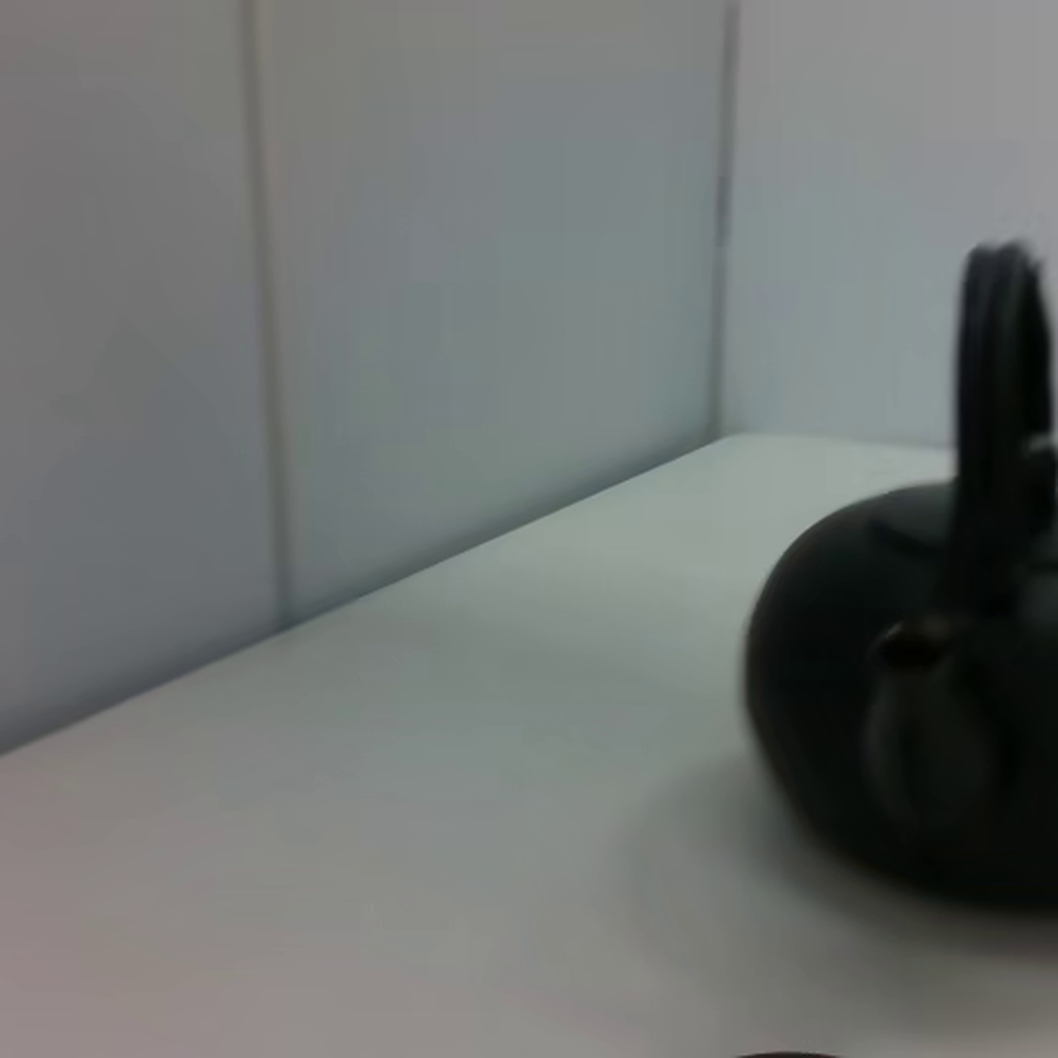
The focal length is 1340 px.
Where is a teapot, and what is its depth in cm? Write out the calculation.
Position in the image: (977, 649)
Endpoints: (975, 252), (975, 900)
Size in pixels = 900 − 252 = 648 px
Actual size ≈ 15.3 cm
Depth = focal length × actual size ÷ size in pixels = 1340 × 15.3 ÷ 648 = 31.6 cm
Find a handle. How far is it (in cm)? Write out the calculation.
Position in the image: (1008, 452)
Endpoints: (995, 607), (1021, 246)
Size in pixels = √((1021 − 995)² + (607 − 246)²) = 362 px
Actual size ≈ 8.7 cm
Depth = focal length × actual size ÷ size in pixels = 1340 × 8.7 ÷ 362 = 32.2 cm
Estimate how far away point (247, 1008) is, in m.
0.307
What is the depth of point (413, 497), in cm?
60.3
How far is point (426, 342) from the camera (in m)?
0.592
